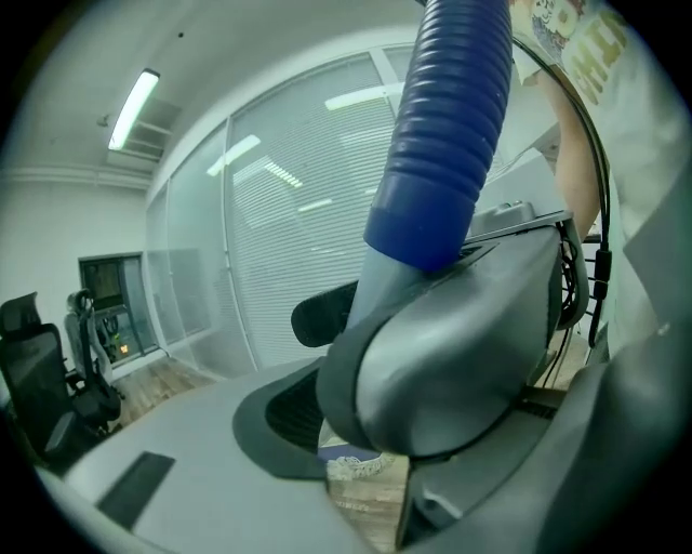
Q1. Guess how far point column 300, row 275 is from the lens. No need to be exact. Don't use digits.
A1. Eighty-six centimetres.

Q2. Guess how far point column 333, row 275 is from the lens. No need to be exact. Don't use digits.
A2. Eighty-one centimetres.

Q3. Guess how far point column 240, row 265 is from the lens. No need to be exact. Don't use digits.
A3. Ninety-six centimetres.

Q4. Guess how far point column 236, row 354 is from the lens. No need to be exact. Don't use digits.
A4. One hundred twelve centimetres.

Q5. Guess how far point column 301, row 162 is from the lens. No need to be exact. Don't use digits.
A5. Seventy-seven centimetres.

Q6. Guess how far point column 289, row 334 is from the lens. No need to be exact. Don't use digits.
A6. Ninety-four centimetres.

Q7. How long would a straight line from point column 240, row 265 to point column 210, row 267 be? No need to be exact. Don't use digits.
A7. Thirty-eight centimetres.

